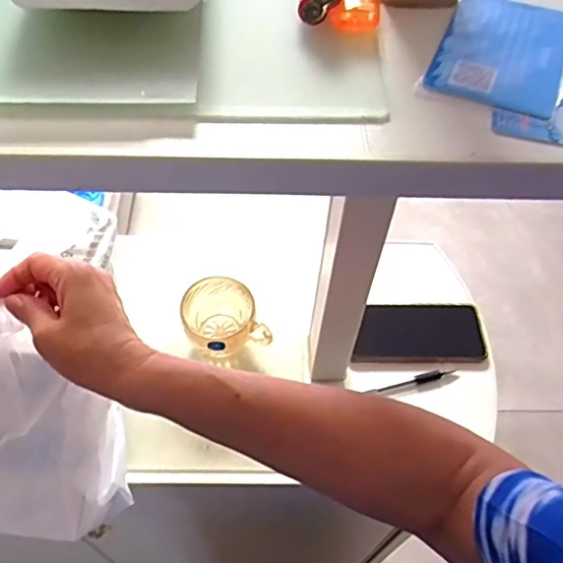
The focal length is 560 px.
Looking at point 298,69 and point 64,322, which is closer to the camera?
point 298,69

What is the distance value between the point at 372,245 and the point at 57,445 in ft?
0.959

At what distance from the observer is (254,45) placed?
0.253 meters

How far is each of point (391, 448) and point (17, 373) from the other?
0.290 metres

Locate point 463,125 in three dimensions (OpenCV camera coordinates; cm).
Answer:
(7.4, -6.3, 22.9)

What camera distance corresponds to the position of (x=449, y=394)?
631 millimetres

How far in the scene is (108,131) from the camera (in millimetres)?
221

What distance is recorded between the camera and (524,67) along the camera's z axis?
0.804ft

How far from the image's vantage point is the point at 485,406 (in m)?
0.630

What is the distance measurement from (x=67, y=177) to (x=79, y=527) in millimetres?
366

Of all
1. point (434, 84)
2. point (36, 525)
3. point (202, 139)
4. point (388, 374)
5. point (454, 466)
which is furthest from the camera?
point (388, 374)

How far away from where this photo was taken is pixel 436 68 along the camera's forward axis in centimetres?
24.4

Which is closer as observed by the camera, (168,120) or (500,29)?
(168,120)

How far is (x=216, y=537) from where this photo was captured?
4.110 ft

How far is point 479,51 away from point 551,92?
0.038 meters

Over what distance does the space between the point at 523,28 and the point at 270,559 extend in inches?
49.16

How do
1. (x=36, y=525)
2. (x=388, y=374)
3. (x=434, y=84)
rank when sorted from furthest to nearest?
(x=388, y=374) → (x=36, y=525) → (x=434, y=84)

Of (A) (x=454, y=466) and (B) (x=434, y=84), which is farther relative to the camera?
(A) (x=454, y=466)

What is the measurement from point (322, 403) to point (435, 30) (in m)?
0.230

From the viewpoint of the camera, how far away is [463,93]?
237 millimetres

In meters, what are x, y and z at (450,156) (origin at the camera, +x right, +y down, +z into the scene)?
(0.065, -0.049, 0.219)

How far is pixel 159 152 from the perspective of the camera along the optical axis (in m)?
0.215

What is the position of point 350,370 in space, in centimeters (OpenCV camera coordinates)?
(7.9, 10.1, 64.3)
